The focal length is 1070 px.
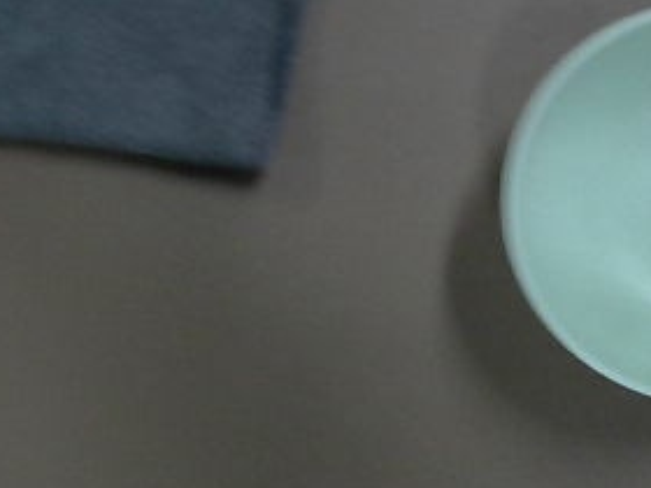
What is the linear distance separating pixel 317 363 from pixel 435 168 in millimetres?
88

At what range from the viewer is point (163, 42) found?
41.1 cm

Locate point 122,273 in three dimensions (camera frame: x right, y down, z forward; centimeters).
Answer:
(-7.9, 1.1, 41.9)

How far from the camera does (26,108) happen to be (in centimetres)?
41.1

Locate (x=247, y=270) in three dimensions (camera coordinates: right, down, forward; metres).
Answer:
(-0.030, 0.010, 0.417)

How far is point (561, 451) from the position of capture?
412 millimetres

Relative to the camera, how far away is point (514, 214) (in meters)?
0.37

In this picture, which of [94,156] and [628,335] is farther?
[94,156]

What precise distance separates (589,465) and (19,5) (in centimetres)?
28.1

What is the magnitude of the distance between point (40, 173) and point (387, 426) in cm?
16.6

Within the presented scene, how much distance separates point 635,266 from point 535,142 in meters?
0.07

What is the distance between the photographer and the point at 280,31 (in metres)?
0.41

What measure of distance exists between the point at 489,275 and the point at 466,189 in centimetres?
3.4

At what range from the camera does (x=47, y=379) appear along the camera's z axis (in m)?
0.42

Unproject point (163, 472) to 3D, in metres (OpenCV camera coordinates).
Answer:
(-0.062, 0.087, 0.419)

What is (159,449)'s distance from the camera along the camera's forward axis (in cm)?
41.9

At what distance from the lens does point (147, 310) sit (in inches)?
16.50

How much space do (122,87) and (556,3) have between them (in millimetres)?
171

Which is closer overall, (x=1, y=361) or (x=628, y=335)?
(x=628, y=335)

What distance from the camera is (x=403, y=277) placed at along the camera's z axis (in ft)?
1.36

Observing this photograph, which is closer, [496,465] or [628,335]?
[628,335]
